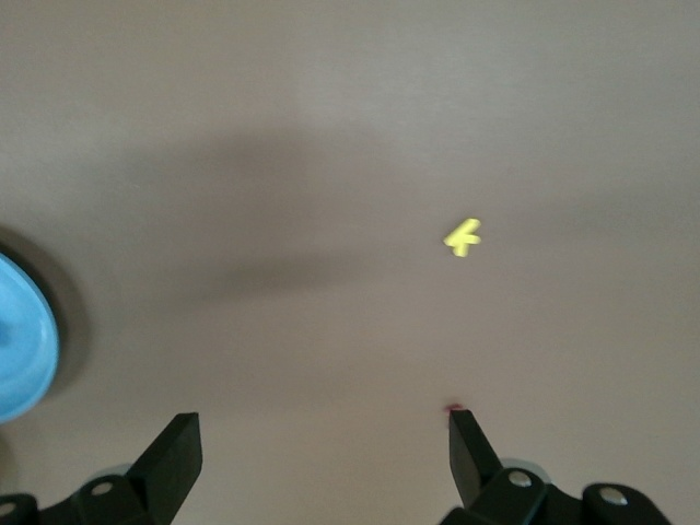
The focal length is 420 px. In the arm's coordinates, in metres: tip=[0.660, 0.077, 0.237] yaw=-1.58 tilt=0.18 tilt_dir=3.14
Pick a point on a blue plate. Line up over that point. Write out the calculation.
Blue plate: pixel (27, 323)
Spot straight below the gripper: (337, 252)
Offset right in the image ≈ -0.298 m
Offset up in the image ≈ -0.064 m
Image right, in the arm's axes = (cos(yaw), sin(yaw)) = (cos(-1.58), sin(-1.58)) = (-0.009, -1.000)
Image up, in the arm's axes = (-sin(yaw), cos(yaw)) = (1.000, -0.009)
Move = offset right · image right + offset up · image up = -0.298 · (-0.009, -1.000) + (-0.064) · (1.000, -0.009) = (-0.061, 0.299) m
Goal = tip + move = (0.660, 0.077) + (-0.061, 0.299) = (0.599, 0.376) m
Distance to move = √((-0.061)² + 0.299²) = 0.305 m
Lined up already (within 0.02 m)? 0.305 ≥ 0.02, so no
